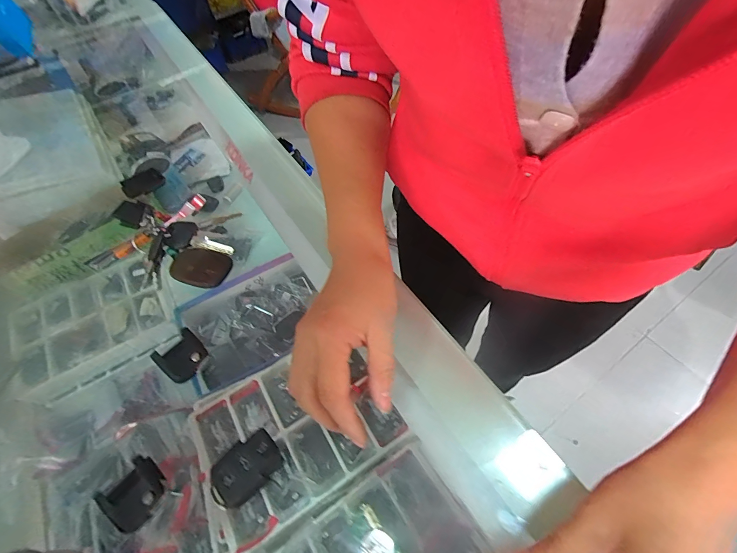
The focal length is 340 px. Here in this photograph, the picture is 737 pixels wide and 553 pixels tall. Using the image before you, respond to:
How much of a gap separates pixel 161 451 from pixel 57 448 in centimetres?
15.5

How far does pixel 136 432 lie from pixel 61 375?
16.3 centimetres

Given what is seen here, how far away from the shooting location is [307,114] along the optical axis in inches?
11.55

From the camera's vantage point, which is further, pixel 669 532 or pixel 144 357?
pixel 144 357

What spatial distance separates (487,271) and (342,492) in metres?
0.28

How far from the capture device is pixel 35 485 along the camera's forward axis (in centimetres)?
45.4

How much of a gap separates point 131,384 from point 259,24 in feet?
5.01

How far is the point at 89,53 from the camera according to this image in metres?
0.70

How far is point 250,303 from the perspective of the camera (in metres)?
0.59

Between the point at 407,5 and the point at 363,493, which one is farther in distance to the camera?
the point at 363,493

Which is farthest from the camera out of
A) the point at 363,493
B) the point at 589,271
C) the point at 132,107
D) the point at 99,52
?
the point at 132,107

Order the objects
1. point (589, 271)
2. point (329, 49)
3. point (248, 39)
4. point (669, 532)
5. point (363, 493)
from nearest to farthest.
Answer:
1. point (669, 532)
2. point (329, 49)
3. point (589, 271)
4. point (363, 493)
5. point (248, 39)

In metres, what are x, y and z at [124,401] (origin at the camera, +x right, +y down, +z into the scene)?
(-0.369, 0.189, 0.516)

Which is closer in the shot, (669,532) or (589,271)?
(669,532)

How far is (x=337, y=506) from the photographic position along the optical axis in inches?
14.02

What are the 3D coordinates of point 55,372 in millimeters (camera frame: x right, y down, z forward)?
(-464, 143, 506)

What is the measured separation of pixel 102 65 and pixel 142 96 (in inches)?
10.80

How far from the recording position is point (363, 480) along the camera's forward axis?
14.43 inches

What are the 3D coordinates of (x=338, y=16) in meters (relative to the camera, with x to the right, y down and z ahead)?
(-0.022, -0.189, 0.247)

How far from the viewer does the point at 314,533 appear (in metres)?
0.34

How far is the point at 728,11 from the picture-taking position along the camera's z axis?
0.351 ft

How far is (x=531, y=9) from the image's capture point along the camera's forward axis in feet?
0.44

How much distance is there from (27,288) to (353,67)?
26.90 inches
